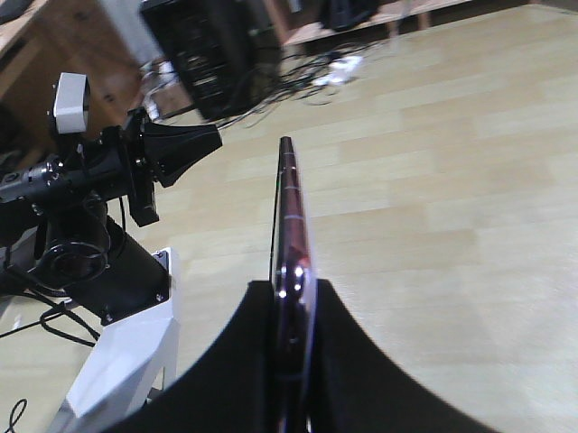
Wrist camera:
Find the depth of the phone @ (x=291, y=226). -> around 0.11 m
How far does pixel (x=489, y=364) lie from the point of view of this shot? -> around 1.12 m
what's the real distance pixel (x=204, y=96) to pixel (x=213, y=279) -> around 0.92 m
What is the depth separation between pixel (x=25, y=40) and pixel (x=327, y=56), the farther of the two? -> around 0.43 m
